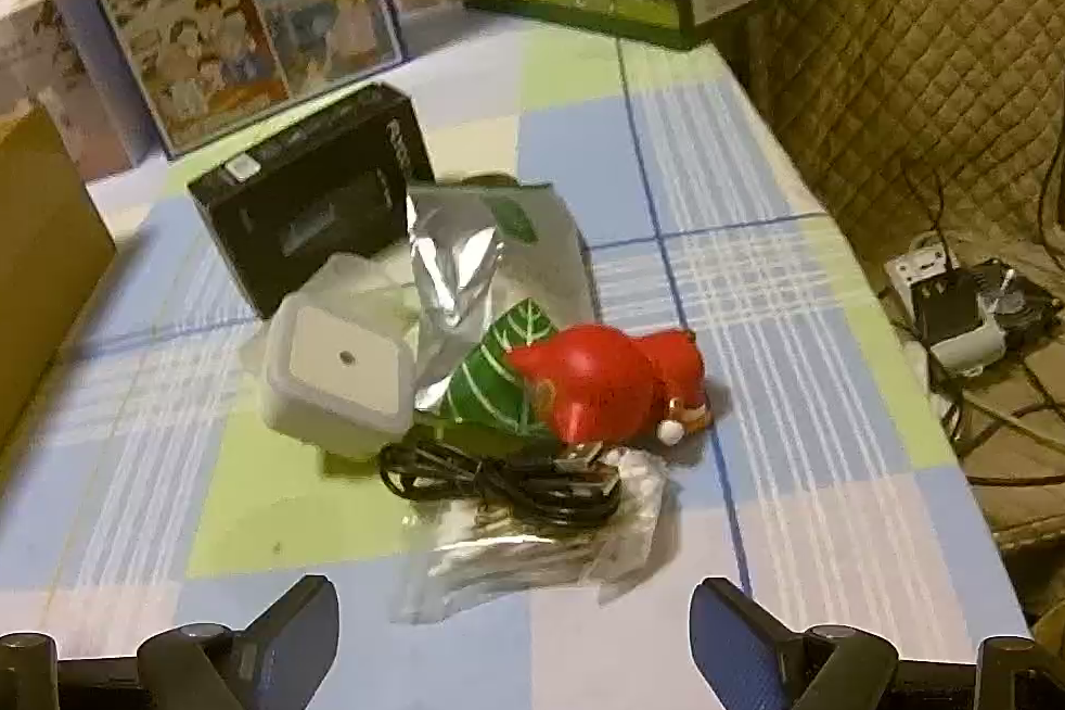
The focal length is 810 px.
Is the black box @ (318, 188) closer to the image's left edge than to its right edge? yes
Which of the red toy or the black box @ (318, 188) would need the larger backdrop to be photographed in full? the black box
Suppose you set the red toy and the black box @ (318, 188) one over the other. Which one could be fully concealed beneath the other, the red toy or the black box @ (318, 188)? the red toy
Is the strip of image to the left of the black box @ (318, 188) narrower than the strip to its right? yes
